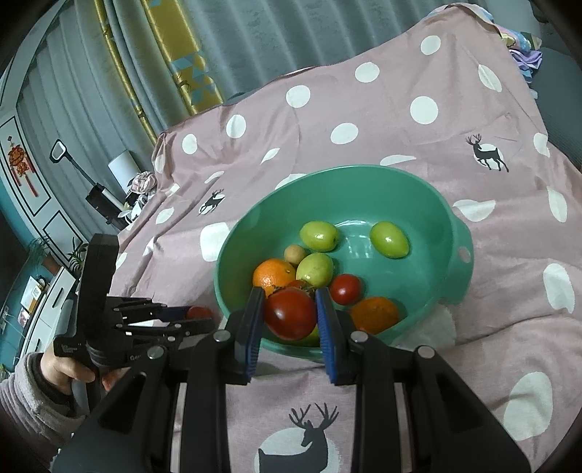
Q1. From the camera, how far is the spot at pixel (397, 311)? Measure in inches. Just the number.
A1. 5.9

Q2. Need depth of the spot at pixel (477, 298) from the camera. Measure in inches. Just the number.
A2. 5.9

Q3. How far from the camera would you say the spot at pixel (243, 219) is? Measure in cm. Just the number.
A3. 23.6

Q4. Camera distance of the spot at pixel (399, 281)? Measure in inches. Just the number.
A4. 7.7

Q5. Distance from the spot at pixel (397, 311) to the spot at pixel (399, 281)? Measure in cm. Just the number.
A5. 5.5

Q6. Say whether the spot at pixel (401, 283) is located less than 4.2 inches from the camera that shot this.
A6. No

